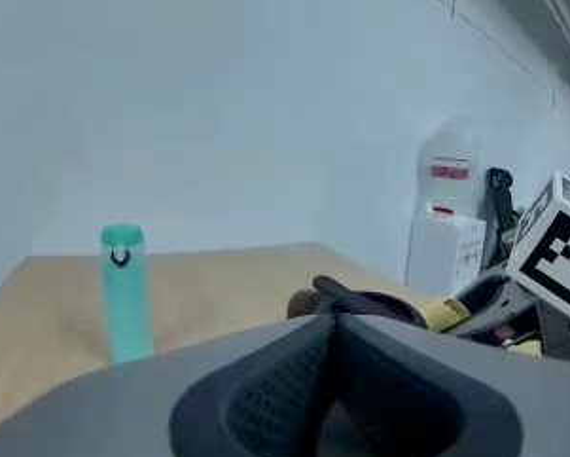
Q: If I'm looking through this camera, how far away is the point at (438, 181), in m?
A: ~1.345 m
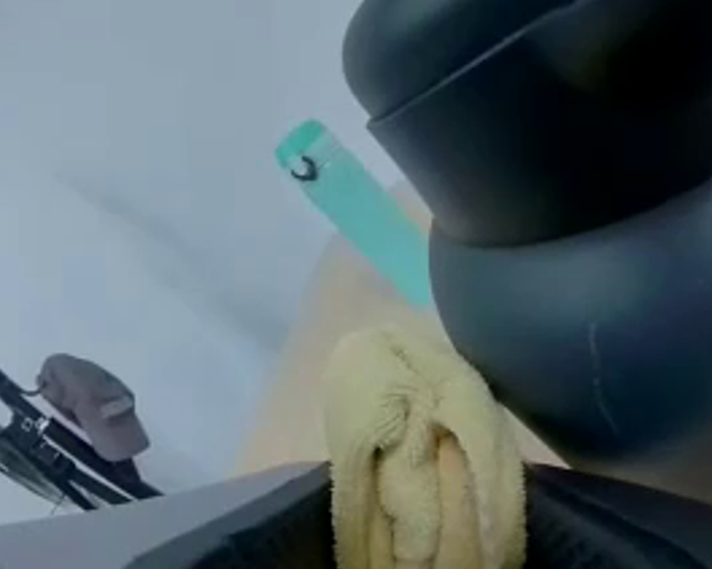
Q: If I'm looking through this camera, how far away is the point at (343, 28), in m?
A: ~0.794 m
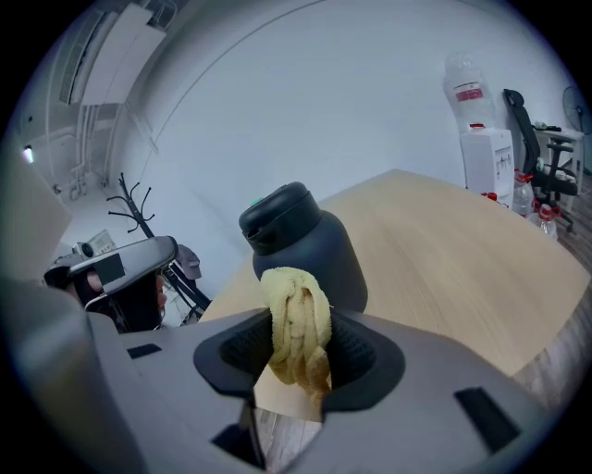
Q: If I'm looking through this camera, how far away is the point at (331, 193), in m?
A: ~0.934 m
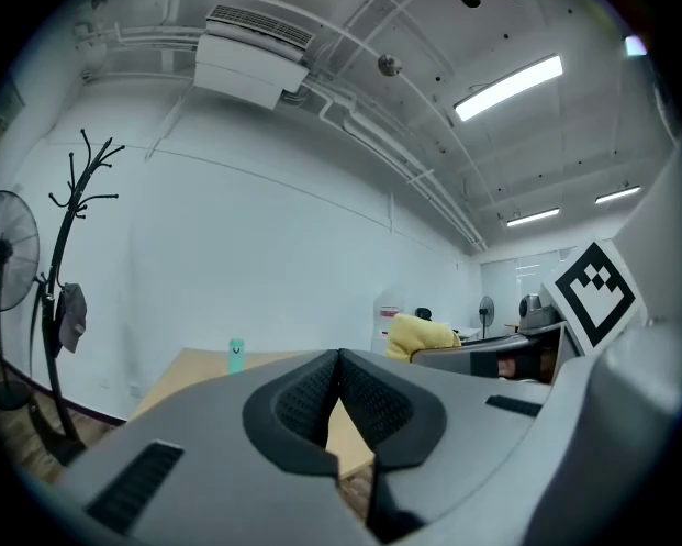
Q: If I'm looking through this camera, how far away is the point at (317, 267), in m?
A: ~1.508 m
